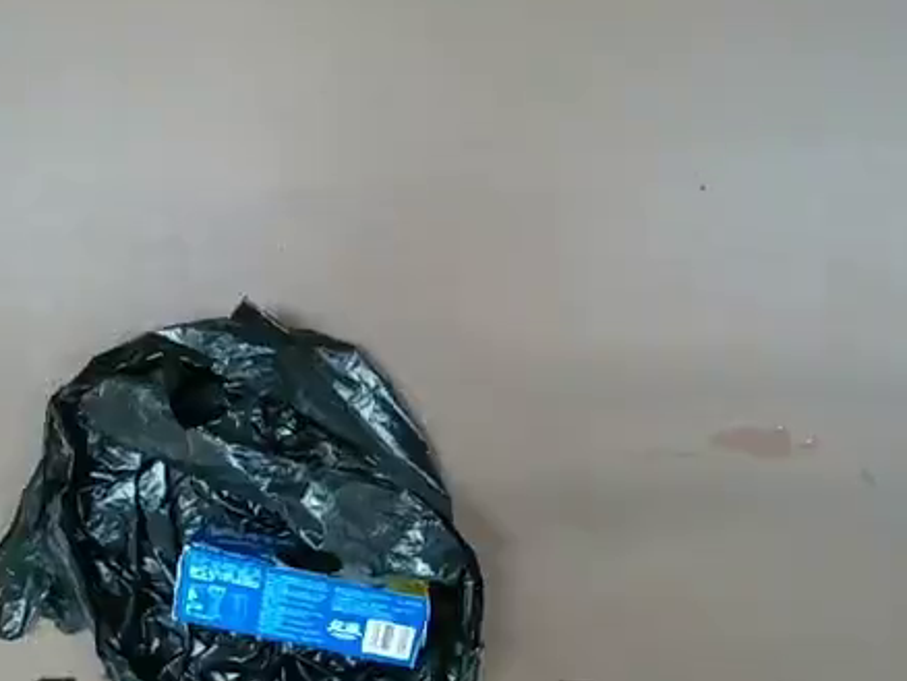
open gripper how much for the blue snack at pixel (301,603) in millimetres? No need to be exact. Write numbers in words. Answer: fifty-one millimetres
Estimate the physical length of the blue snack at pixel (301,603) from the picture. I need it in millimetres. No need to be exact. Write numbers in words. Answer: one hundred seventy-seven millimetres
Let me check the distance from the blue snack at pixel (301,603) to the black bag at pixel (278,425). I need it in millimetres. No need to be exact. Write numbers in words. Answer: one hundred thirty-three millimetres
